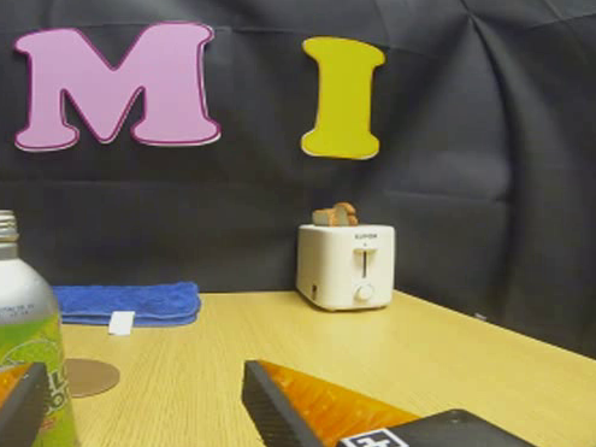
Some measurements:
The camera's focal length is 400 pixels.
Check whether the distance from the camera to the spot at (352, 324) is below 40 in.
yes
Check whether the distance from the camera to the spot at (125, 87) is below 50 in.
yes
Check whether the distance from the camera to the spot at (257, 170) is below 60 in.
yes
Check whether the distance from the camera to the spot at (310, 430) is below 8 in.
yes
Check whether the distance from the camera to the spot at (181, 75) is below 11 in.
no
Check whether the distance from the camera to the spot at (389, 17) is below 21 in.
no
